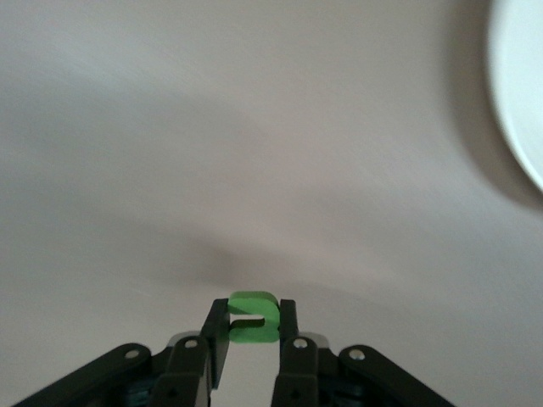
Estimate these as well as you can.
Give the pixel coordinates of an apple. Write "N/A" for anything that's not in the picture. N/A
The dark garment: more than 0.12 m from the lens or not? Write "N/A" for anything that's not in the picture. N/A
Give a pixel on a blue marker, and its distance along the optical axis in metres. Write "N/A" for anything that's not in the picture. N/A
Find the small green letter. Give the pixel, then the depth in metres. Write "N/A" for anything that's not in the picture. (x=254, y=303), 0.157 m
